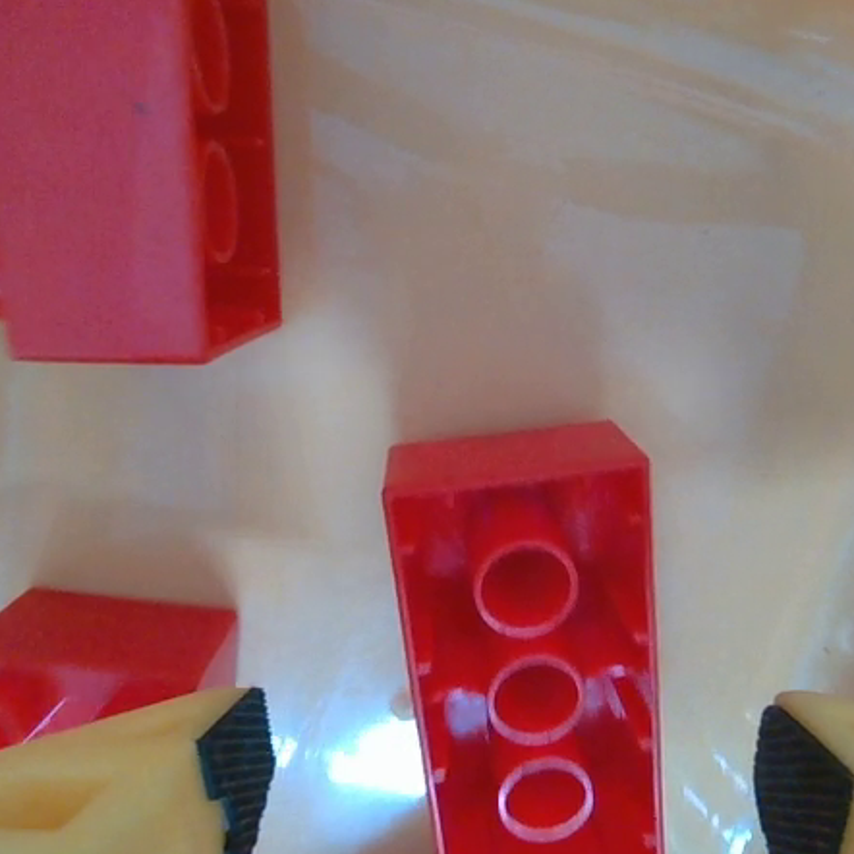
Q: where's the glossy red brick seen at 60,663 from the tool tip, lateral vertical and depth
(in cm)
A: left 5.8cm, up 0.5cm and forward 0.5cm
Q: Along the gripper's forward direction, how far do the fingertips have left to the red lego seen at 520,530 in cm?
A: 1.0cm
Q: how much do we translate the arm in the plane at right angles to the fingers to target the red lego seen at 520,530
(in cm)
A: right 0.1cm and up 2.2cm
